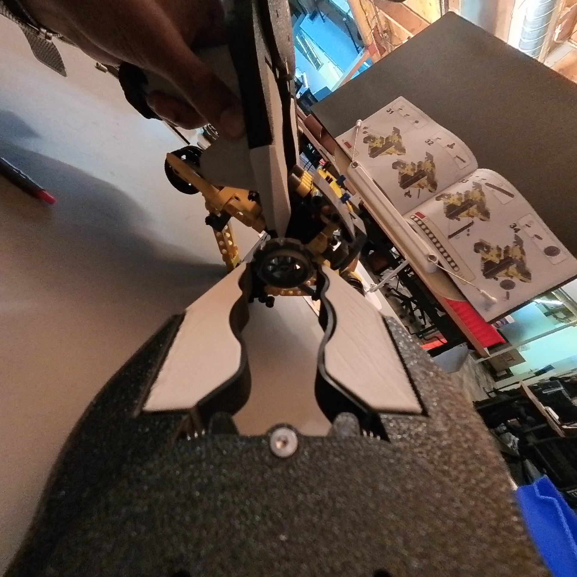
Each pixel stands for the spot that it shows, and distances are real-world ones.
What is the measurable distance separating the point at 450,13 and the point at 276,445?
0.685m

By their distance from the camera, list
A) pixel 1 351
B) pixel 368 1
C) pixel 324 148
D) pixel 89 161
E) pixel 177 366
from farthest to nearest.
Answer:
pixel 368 1 > pixel 324 148 > pixel 89 161 > pixel 1 351 > pixel 177 366

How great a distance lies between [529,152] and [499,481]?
0.459 metres

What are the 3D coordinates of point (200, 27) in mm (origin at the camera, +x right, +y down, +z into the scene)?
(-53, -156, 145)

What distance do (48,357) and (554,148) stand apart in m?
0.556

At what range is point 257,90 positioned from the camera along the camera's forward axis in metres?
0.126

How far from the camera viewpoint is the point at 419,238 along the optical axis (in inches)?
13.31

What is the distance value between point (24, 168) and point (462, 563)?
0.256 metres

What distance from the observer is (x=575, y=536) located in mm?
194

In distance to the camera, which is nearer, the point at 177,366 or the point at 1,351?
the point at 177,366

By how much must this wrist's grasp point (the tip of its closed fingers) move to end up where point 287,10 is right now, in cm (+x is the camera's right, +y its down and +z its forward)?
(-0.1, -17.2, 1.0)

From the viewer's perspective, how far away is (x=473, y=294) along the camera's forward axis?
1.048ft

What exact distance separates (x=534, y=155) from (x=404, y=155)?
0.535 feet

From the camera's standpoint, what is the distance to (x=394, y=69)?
0.423 metres

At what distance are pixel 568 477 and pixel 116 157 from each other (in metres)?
4.341

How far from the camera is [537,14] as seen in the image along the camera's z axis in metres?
2.114

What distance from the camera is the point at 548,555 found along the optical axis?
0.149 m

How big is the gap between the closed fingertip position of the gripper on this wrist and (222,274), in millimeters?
98

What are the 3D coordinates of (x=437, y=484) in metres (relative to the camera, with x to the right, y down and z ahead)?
(0.028, 0.037, 0.046)

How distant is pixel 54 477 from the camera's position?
0.079 metres

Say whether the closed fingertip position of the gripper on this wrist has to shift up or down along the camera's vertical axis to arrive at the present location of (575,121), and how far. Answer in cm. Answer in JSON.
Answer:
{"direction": "up", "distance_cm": 20.9}

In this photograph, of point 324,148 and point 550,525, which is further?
point 324,148

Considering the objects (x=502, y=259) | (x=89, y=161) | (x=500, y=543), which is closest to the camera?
(x=500, y=543)

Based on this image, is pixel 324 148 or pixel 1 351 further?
pixel 324 148

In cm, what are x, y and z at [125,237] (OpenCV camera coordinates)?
(-11.9, -3.7, 17.7)

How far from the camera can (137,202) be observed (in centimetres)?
20.6

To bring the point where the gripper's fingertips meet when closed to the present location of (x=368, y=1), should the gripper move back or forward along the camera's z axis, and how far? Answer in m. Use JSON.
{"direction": "forward", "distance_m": 4.523}
